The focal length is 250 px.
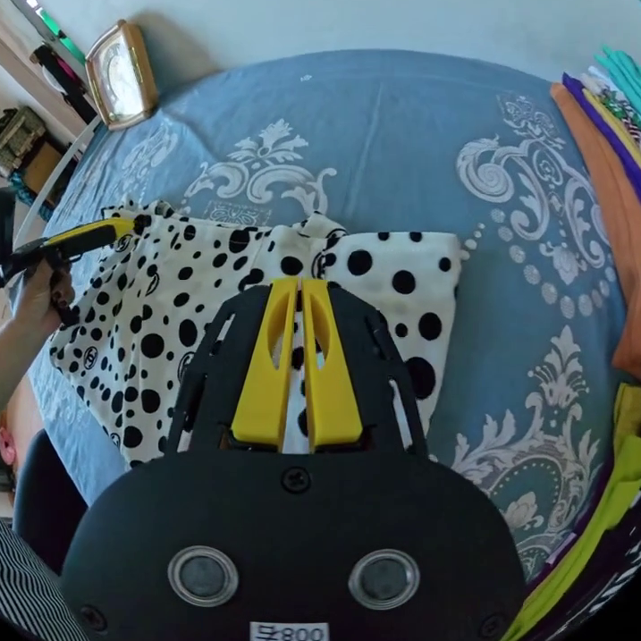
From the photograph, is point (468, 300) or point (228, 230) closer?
point (468, 300)

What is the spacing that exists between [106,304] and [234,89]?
0.709 meters

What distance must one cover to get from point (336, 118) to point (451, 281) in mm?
387

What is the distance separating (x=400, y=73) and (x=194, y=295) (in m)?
0.640

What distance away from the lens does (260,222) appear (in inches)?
14.90

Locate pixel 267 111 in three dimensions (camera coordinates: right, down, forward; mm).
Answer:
(-115, -485, 445)

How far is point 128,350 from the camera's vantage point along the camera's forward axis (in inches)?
14.77

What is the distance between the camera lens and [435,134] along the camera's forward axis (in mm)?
327

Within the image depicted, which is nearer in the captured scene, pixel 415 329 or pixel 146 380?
pixel 415 329

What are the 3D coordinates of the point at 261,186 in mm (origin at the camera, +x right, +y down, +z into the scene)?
(-103, -237, 394)

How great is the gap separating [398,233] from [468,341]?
149 millimetres

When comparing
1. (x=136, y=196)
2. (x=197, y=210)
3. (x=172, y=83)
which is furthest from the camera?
(x=172, y=83)

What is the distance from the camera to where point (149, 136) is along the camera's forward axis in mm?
605

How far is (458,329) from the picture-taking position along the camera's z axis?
0.873ft

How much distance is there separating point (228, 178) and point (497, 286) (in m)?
0.494

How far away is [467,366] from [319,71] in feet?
2.343

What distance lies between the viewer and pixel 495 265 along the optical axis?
0.269m

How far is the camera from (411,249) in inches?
10.55

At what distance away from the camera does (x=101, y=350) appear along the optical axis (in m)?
0.400

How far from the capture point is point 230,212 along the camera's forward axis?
15.76 inches

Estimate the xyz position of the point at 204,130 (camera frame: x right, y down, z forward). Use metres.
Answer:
(-0.306, -0.503, 0.495)

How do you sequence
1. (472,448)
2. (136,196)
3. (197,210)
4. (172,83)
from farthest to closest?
(172,83) > (136,196) > (197,210) > (472,448)

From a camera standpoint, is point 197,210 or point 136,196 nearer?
point 197,210
